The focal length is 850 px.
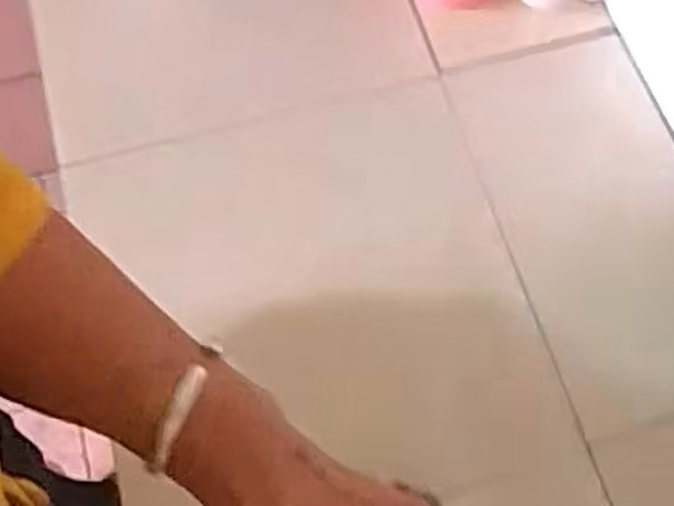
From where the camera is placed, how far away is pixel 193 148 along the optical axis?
643 millimetres

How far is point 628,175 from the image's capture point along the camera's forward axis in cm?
65.7

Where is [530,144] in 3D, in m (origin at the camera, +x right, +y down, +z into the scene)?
(0.152, -0.086, 0.656)

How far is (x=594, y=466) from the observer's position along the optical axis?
0.557 metres

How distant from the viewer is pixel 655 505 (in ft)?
1.753

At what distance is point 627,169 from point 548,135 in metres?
0.068

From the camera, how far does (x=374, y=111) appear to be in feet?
2.142

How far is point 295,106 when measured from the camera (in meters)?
0.658

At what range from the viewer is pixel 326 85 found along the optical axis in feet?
2.170

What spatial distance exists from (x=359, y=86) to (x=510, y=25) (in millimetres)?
147

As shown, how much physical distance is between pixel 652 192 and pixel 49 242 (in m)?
0.477

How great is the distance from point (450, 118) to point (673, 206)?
0.608 feet

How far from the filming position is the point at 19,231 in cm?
33.7

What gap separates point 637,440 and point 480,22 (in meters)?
0.356

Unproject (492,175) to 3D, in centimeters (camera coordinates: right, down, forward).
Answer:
(12.1, -6.1, 64.7)

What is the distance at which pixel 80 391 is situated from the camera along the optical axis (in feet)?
1.103

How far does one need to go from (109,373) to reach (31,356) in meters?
0.030

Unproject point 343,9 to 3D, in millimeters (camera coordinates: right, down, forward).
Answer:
(6, -201, 682)
